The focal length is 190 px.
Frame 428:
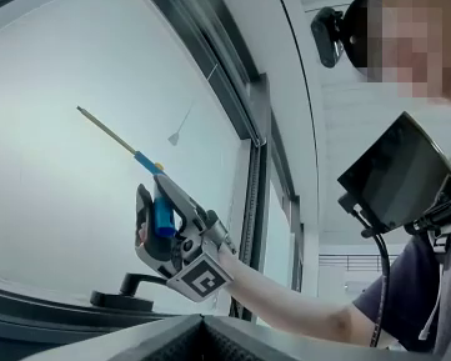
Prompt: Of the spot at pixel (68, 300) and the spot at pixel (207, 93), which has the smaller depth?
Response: the spot at pixel (68, 300)

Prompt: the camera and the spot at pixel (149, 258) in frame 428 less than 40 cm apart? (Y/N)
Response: Y

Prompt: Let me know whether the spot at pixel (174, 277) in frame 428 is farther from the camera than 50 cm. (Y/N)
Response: N

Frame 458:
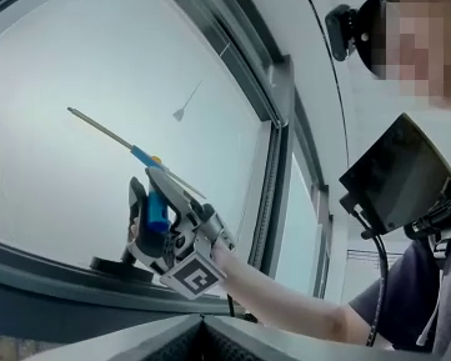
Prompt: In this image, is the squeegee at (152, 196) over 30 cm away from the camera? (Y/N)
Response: N

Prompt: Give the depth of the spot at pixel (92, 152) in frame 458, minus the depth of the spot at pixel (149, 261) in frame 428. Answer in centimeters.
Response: 6.8 cm

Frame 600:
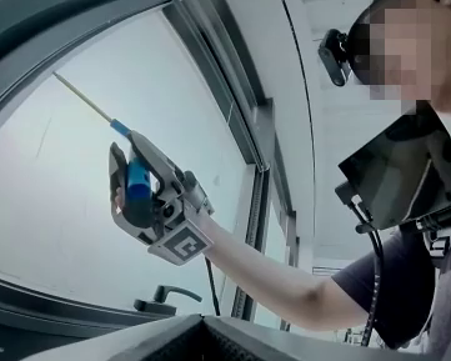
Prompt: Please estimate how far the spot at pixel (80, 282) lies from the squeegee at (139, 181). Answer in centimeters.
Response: approximately 18.8 cm

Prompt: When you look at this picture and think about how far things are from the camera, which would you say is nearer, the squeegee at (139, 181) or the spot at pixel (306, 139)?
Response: the squeegee at (139, 181)

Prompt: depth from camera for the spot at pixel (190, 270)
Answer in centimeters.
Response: approximately 47.6 cm

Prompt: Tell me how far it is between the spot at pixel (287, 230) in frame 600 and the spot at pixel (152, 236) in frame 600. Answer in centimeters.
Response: approximately 255.5 cm

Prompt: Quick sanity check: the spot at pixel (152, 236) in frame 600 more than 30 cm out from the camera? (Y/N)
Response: N

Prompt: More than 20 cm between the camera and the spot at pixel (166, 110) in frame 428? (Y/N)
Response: Y

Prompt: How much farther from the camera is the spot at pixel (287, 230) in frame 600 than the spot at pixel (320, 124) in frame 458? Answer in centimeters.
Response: 78.4 cm

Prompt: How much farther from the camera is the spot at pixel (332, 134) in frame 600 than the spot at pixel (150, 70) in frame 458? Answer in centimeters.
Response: 139.6 cm

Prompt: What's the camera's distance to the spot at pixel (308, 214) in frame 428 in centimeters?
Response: approximately 295.4 cm

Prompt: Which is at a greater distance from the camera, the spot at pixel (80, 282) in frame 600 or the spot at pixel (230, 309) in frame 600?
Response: the spot at pixel (230, 309) in frame 600

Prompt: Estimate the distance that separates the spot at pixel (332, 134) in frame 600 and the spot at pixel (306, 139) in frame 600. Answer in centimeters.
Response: approximately 30.5 cm

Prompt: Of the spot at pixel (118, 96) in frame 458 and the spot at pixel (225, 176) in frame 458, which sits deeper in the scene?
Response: the spot at pixel (225, 176) in frame 458

